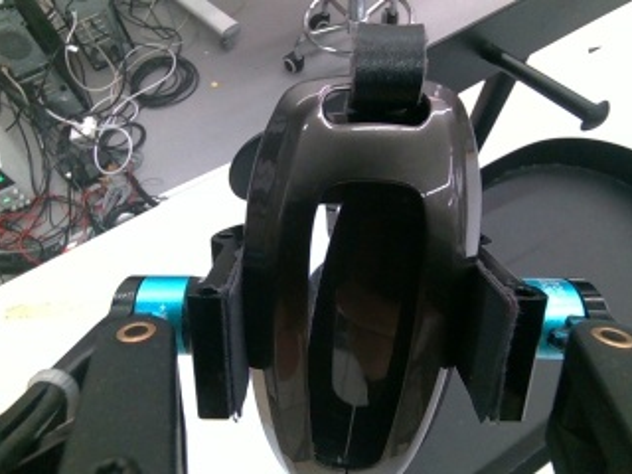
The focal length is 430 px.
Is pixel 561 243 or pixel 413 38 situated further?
pixel 561 243

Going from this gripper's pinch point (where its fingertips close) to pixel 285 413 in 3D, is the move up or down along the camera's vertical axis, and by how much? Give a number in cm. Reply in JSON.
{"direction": "down", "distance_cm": 2.8}

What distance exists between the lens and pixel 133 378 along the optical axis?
5.6cm

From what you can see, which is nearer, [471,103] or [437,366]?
[437,366]

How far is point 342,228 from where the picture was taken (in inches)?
3.15

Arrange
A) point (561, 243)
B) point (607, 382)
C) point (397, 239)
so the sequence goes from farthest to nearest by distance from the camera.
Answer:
point (561, 243), point (397, 239), point (607, 382)

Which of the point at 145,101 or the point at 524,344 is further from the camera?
the point at 145,101

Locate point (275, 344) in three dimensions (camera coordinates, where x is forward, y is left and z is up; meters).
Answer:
(0.081, 0.008, -0.020)

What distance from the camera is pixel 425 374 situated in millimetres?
84

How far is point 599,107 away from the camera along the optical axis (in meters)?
0.113

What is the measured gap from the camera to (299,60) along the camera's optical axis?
129.7cm

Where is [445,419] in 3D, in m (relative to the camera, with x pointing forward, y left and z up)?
(0.253, -0.076, -0.107)

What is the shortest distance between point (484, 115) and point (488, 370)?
14.9 cm

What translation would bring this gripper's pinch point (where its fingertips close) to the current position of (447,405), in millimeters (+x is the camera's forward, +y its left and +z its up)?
(143, -72, -93)

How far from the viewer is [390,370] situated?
0.084 metres

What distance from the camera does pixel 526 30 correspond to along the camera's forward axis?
138 mm

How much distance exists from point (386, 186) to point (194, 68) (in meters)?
1.461

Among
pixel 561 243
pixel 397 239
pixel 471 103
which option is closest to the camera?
pixel 397 239

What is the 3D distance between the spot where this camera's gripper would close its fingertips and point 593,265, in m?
0.253

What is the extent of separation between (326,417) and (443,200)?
4.8 centimetres

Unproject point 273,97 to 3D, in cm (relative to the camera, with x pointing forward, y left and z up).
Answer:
(128.9, 12.8, 41.9)

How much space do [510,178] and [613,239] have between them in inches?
3.10

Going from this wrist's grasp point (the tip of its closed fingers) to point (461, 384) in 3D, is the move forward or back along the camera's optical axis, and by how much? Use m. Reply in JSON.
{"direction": "forward", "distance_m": 0.148}

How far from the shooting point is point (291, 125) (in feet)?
0.255

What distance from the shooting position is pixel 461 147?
7.8cm

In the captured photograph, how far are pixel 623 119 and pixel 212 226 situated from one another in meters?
0.342

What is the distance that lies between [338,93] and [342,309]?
0.041 metres
